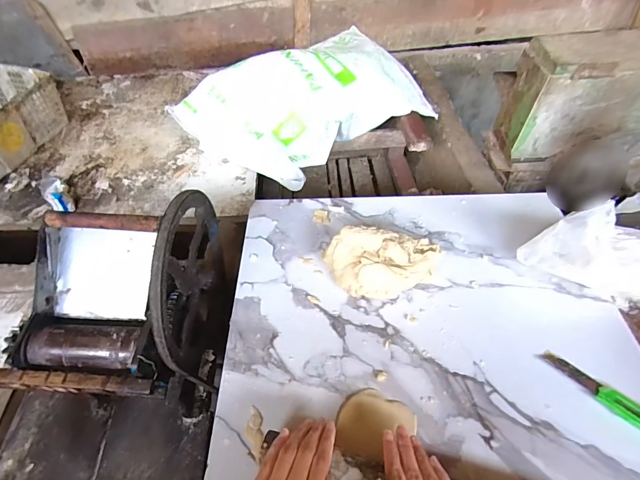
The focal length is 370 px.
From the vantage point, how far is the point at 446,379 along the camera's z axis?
0.447 meters

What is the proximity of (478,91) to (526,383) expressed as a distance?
1.501 m

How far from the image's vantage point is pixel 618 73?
809 millimetres

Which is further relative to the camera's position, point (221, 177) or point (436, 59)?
point (436, 59)

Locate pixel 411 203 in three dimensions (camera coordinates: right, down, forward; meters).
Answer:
(0.149, -0.061, 0.637)

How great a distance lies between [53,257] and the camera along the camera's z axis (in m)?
0.500

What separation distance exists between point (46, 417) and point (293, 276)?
1.685 ft

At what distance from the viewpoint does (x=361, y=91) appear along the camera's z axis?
3.320 ft

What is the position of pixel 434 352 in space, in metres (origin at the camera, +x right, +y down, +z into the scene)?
(0.137, 0.138, 0.467)

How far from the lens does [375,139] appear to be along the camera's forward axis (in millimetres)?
1162

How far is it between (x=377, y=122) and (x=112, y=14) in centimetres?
101.8

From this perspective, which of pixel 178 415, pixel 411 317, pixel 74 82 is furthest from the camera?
pixel 74 82

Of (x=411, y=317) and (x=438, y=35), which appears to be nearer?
(x=411, y=317)

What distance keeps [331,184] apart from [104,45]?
100.1 cm

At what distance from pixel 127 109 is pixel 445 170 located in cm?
106.1

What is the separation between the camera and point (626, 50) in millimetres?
824

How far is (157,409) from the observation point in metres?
0.621

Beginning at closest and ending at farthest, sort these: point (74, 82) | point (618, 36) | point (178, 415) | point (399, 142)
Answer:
point (178, 415) < point (618, 36) < point (399, 142) < point (74, 82)

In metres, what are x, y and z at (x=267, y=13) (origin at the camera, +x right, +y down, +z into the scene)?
(-0.198, -0.831, 1.340)

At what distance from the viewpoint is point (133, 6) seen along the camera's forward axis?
123.4 centimetres

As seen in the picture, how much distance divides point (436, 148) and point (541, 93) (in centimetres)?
35.3

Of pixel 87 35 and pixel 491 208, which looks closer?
pixel 491 208

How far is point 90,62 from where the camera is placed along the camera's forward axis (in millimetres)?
1337
